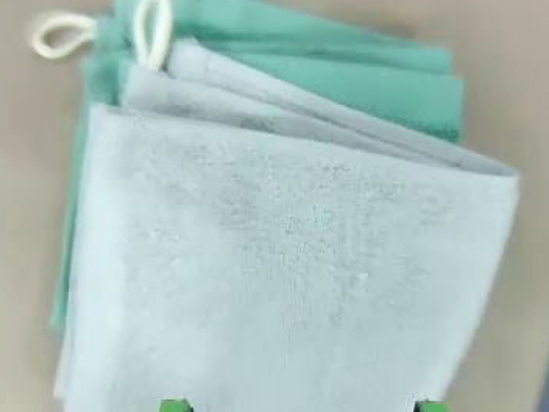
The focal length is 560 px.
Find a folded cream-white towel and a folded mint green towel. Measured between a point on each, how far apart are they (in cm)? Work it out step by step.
Folded cream-white towel: pixel (276, 292), depth ~ 24.3 cm
Folded mint green towel: pixel (322, 58), depth ~ 22.9 cm
Difference across the image ~ 10.1 cm
Depth difference = 24.3 - 22.9 = 1.4 cm
Distance = sqrt(difference across the image**2 + depth difference**2) = sqrt(10.1**2 + 1.4**2) = 10.2 cm
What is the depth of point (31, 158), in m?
0.255
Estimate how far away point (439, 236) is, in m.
0.233
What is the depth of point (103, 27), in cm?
23.6
